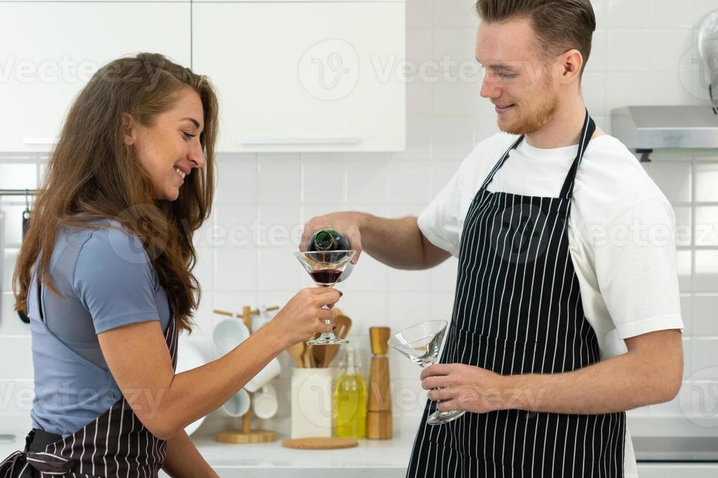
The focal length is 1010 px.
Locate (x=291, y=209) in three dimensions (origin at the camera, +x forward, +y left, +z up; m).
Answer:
(3.33, 0.22, 0.10)

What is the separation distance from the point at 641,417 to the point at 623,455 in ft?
4.43

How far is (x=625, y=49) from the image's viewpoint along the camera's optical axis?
3.30 metres

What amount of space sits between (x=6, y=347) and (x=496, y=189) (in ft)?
6.49

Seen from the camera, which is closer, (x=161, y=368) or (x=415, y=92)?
(x=161, y=368)

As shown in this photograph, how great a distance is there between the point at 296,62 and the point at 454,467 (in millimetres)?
1390

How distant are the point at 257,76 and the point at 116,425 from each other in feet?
4.72

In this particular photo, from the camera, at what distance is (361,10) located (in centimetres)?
293

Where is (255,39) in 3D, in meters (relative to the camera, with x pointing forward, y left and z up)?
(2.94, 0.30, 0.57)

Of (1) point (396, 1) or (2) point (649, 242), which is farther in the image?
(1) point (396, 1)

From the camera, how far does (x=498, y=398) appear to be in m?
1.81

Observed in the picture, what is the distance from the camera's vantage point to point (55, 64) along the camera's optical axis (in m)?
2.93

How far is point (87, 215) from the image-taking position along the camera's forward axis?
172cm

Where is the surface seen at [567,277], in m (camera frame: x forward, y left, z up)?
(1.88, -0.39, -0.07)

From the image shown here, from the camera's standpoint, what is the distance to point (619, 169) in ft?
6.21

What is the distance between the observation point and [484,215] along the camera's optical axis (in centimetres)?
204

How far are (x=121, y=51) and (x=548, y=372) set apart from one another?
65.6 inches

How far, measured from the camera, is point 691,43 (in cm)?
329

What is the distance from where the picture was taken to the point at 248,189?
3.33m

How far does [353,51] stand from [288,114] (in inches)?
10.3

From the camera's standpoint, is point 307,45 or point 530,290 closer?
point 530,290
